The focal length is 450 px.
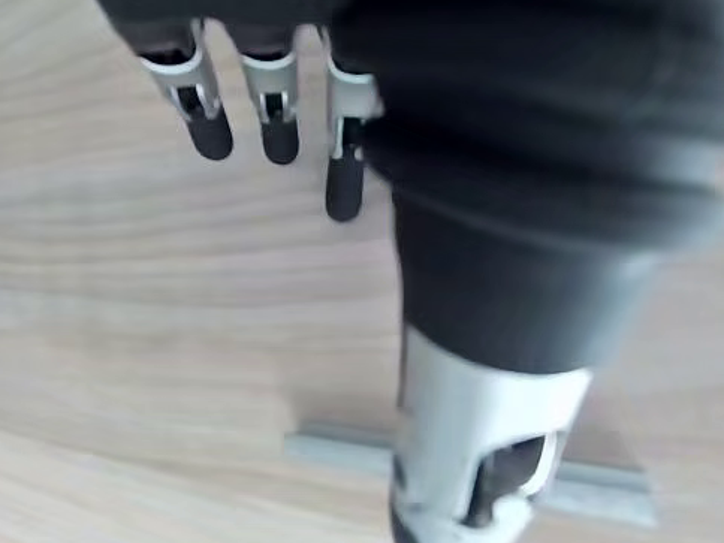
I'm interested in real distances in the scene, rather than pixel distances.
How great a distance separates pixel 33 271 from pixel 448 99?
389mm

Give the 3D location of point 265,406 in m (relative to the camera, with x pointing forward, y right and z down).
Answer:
(0.280, -0.060, 0.082)

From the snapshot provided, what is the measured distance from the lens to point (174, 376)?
1.003 ft

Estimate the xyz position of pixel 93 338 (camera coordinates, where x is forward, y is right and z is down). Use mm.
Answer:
(330, -199, 49)

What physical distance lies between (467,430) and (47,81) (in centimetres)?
35.6

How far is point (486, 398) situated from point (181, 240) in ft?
0.841

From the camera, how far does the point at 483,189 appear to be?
0.050m

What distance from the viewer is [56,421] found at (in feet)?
1.201

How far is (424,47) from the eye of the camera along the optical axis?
0.155ft

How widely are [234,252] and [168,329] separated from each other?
0.266 feet

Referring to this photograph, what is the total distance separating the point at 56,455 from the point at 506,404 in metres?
0.474

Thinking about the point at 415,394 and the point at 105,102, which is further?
the point at 105,102

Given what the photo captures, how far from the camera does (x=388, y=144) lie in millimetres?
57

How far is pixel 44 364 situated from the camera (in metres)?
0.356

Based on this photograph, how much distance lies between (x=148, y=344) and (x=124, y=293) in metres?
0.039

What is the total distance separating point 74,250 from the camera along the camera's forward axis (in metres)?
0.318

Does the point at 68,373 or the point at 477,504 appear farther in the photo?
the point at 68,373

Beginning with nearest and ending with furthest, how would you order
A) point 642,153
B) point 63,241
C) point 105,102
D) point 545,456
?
1. point 642,153
2. point 545,456
3. point 105,102
4. point 63,241

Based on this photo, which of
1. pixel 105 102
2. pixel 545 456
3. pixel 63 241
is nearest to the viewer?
pixel 545 456

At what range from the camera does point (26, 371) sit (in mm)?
367

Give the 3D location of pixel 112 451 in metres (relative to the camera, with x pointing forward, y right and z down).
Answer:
(0.346, -0.191, 0.137)

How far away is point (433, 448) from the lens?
0.237ft
